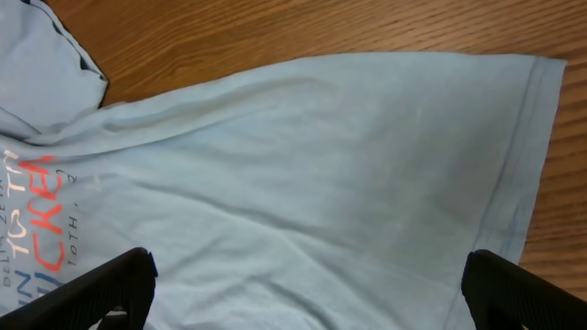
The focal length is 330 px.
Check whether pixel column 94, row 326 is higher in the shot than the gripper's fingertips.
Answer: No.
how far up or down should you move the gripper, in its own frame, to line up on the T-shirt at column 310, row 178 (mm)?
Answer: The gripper should go 64 millimetres down.
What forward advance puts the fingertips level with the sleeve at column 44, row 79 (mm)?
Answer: 292 millimetres ahead.
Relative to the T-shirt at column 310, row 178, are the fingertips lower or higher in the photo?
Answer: The fingertips are lower in the photo.
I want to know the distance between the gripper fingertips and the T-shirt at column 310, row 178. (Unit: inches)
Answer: 6.8 inches away.
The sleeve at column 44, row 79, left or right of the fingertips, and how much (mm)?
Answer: Close to 300 millimetres left.
